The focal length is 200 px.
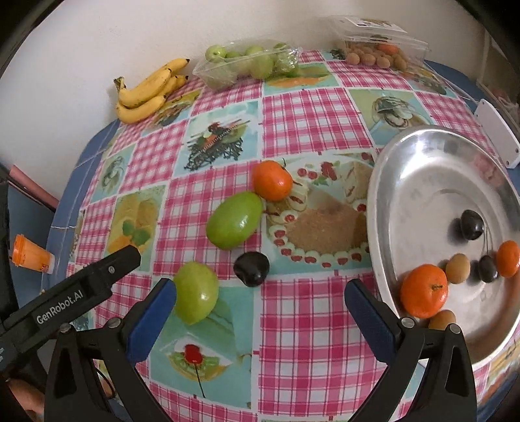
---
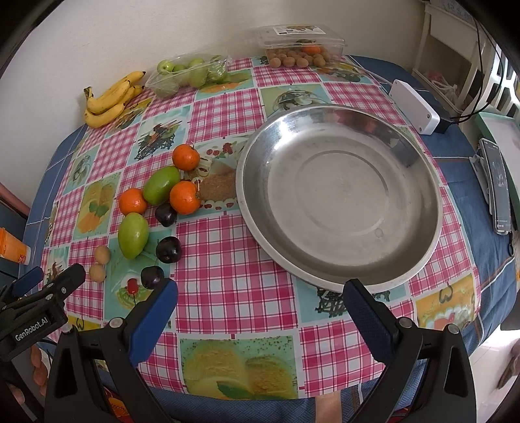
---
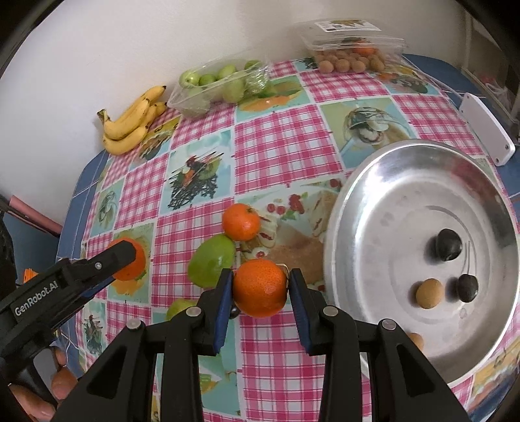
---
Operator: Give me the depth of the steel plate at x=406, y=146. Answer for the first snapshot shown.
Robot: The depth is 13.7 cm.
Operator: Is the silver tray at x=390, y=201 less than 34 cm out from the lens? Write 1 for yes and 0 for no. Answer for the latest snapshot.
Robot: 1
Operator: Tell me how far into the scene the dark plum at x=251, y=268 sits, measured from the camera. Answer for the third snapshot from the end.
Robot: Somewhere near 14.3 cm.
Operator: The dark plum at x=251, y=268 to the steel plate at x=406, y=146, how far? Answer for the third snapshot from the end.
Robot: Approximately 17.6 cm.
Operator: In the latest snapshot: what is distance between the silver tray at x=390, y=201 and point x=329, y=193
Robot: Somewhere around 6.3 cm.
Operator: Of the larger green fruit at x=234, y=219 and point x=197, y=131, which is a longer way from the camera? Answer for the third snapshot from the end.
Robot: point x=197, y=131
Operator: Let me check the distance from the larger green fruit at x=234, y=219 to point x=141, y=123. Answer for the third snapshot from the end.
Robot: I'd say 39.0 cm.
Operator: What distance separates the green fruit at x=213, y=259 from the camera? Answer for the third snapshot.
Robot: Roughly 16.9 cm from the viewpoint.
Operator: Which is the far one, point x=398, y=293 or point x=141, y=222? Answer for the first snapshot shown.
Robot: Farther: point x=141, y=222
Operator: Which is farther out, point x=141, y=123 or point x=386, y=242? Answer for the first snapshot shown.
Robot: Point x=141, y=123 is farther.
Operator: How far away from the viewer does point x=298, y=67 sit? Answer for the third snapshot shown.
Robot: It's 29.2 cm away.
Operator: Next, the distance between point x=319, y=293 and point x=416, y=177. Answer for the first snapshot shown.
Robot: I'd say 14.6 cm.
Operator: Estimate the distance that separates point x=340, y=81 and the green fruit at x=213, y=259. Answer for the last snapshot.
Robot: 31.8 cm
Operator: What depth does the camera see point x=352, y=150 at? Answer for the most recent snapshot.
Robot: About 19.4 cm from the camera.
